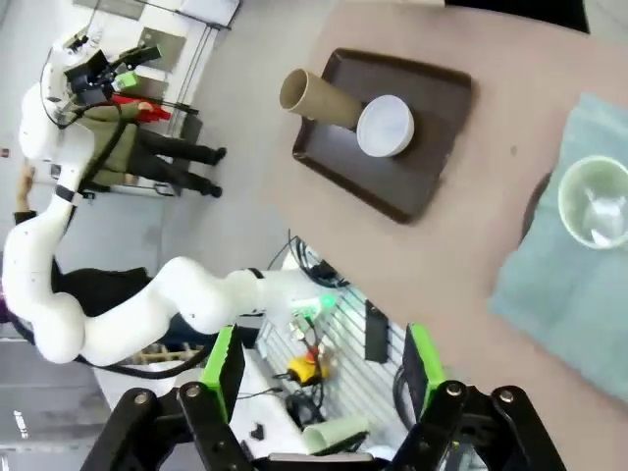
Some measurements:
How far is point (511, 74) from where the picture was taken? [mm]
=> 471 mm
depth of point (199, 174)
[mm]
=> 3553 mm
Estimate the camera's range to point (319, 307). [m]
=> 0.951 m
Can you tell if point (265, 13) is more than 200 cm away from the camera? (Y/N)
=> Y
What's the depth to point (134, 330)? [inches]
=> 27.3 in
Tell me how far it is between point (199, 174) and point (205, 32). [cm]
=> 163.3 cm
